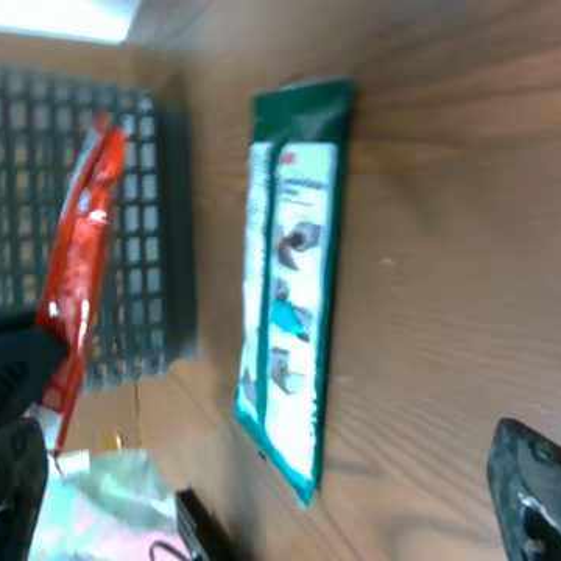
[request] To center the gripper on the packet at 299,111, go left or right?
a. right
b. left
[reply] a
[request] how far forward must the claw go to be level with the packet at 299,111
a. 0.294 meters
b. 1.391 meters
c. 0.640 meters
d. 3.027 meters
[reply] a
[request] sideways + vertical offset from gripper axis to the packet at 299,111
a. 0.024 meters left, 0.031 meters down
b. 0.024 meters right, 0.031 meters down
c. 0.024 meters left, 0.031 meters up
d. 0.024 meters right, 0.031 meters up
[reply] d
